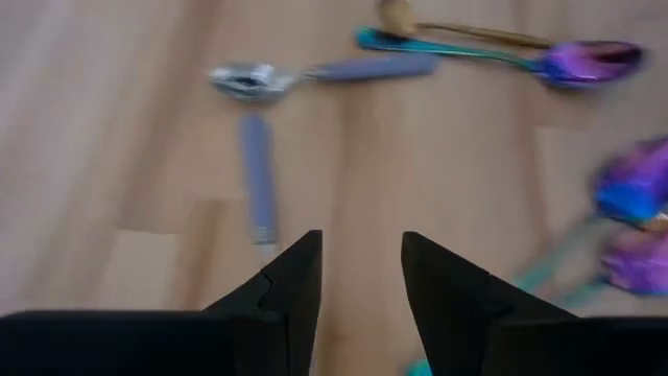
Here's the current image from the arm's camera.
How far does the plain silver spoon at pixel (251, 79) sit from the spot at (480, 330) in millimetres? No need to be exact. Use a full sentence.

The distance from the spot at (480, 330) to the plain silver spoon at pixel (251, 79) is 215 mm.

How far does the spot at (270, 273) sit from the spot at (651, 142) in millimetres? No need to be exact. Use a full sentence.

The distance from the spot at (651, 142) to the spot at (270, 273) is 301 mm.

How far does the spot at (248, 211) sit from the spot at (344, 302) in millimetres? No need to be exact. Use a full sentence.

The distance from the spot at (344, 302) to the spot at (248, 211) is 82 mm.

